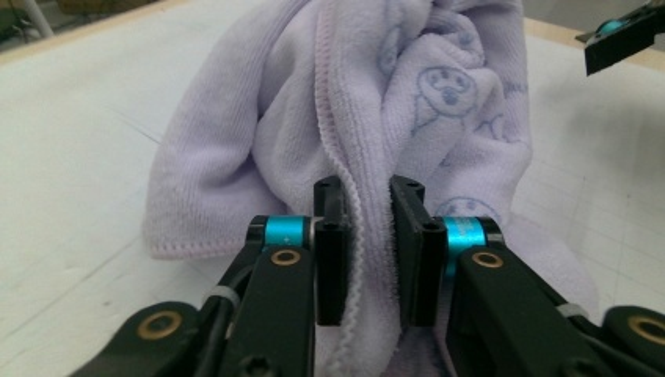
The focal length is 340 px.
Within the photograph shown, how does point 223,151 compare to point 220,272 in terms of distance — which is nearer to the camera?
point 223,151

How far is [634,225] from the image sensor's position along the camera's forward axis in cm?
18.4

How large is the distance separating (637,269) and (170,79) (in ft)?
1.05

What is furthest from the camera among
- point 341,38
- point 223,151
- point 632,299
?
point 632,299

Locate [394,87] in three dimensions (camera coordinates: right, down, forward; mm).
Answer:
(22, -36, 122)

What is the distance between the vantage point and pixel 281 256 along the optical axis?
0.233 feet

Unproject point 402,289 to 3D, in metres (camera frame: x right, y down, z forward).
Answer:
(0.017, 0.025, 0.085)

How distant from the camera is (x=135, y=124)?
226 millimetres

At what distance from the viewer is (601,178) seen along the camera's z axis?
208 millimetres

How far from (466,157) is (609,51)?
6.83 inches

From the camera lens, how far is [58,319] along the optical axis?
140mm

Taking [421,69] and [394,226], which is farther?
[421,69]

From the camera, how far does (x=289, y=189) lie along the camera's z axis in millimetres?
122

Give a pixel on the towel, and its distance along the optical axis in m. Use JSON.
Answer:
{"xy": [392, 110], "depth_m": 0.116}

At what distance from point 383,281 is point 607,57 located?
240 mm

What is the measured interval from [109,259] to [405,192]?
0.14 meters

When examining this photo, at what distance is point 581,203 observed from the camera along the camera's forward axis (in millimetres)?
193

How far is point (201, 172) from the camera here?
0.12m
